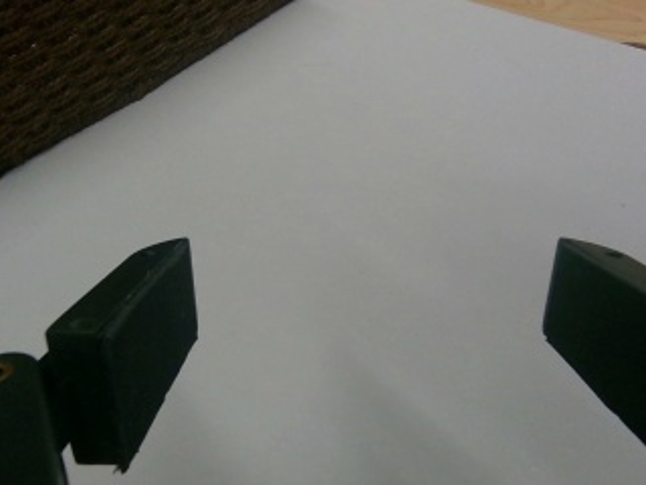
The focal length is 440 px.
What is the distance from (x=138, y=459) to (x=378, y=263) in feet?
0.47

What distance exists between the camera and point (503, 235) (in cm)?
22.6

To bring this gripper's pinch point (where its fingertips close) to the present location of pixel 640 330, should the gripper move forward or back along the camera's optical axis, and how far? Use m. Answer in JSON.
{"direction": "back", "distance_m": 0.039}

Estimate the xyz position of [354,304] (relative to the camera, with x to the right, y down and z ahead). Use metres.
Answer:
(0.016, 0.030, 0.218)

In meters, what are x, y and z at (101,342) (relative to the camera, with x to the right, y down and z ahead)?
(-0.032, 0.014, 0.063)

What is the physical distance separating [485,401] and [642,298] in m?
0.12

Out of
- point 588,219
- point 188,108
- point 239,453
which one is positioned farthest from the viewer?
point 188,108

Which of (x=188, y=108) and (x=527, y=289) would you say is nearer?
(x=527, y=289)

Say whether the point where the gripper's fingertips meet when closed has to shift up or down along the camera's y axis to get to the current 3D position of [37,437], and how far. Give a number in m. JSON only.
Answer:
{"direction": "down", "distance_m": 0.017}

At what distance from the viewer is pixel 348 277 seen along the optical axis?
0.745 feet

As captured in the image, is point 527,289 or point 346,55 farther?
point 346,55

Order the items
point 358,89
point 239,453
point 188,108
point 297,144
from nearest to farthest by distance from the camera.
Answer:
point 239,453
point 297,144
point 358,89
point 188,108

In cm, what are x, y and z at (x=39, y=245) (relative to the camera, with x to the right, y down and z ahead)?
(-17.9, 0.2, 27.7)

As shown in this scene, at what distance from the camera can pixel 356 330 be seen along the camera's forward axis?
21.0cm

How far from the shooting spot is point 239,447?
0.19 m

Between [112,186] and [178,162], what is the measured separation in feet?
0.15

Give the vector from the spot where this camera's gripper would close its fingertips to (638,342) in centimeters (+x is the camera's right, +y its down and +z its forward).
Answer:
(4.4, 1.1, -3.8)

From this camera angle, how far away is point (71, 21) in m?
0.29

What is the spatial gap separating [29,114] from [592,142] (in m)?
0.37

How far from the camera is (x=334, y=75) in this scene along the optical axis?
327mm

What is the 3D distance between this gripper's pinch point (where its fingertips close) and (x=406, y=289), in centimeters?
11.1

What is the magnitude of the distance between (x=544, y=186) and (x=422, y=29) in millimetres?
177

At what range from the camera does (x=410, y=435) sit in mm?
180

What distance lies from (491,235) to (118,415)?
20.2 centimetres

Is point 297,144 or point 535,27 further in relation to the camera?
point 535,27

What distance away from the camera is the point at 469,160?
0.846ft

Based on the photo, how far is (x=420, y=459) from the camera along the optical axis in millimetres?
174
